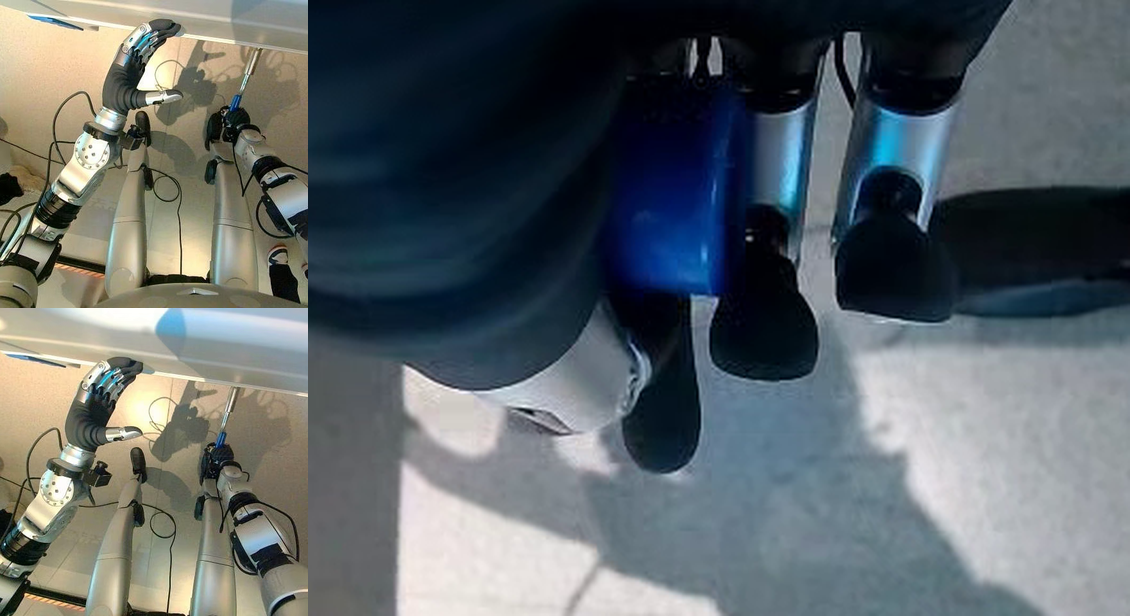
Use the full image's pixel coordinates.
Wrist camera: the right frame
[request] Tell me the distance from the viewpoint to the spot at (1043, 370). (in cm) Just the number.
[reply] 43.5
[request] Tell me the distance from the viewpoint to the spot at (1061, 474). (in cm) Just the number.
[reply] 42.9
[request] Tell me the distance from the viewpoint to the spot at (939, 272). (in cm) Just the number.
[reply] 12.2
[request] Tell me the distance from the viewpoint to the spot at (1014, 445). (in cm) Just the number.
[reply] 43.3
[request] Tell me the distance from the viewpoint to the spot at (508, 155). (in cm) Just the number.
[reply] 6.6
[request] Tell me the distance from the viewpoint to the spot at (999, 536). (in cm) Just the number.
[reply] 42.8
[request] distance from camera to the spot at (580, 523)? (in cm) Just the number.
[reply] 44.4
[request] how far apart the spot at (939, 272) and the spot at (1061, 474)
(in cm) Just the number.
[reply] 37.1
